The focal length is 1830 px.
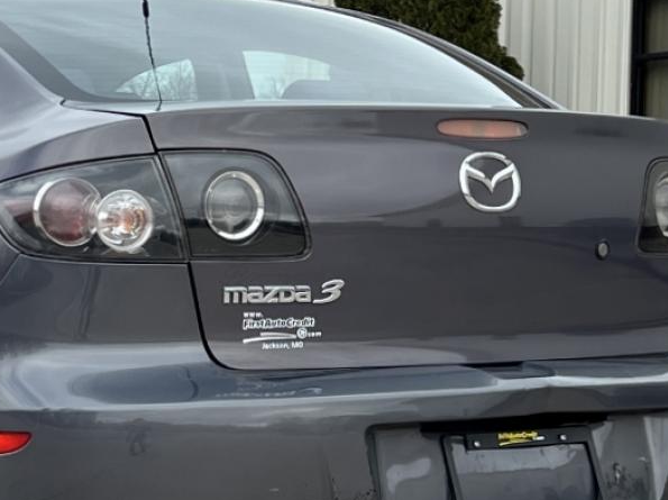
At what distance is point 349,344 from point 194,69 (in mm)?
855

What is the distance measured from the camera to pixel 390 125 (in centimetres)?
334

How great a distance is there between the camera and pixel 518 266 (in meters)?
3.41

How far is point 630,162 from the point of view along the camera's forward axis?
11.9 ft

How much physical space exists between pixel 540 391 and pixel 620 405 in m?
0.19

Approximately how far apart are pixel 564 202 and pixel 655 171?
0.28 metres

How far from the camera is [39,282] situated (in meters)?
3.04

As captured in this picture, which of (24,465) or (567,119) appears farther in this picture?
(567,119)

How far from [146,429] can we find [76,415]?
0.38ft

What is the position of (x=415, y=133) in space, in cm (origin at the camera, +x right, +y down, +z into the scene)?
(15, -21, 336)

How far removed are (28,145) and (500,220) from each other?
875mm

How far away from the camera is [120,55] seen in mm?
3684

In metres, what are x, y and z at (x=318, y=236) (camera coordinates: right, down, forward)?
(-0.03, -0.02, 3.20)

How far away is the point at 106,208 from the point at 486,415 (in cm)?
76

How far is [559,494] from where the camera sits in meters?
3.31

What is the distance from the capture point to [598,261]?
3523 millimetres

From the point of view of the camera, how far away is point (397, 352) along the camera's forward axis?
3.24 meters

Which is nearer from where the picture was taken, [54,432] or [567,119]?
[54,432]

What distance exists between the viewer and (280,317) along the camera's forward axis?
315 cm

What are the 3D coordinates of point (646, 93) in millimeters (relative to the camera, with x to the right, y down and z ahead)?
(2621, -1312, 15877)
